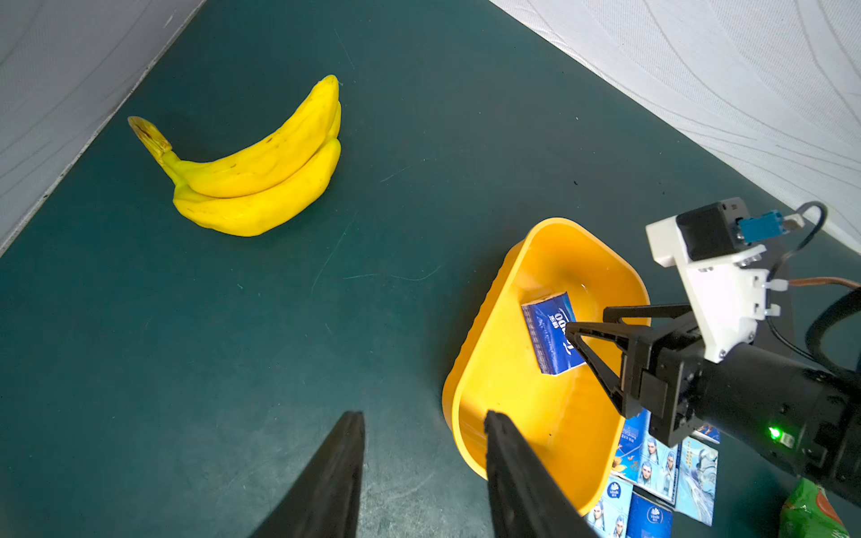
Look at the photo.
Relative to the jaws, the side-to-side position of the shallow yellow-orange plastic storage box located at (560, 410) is 15 cm to the right.
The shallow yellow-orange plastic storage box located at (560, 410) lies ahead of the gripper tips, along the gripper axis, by 17 cm.
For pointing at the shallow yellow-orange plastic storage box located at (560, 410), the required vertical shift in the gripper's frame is down.
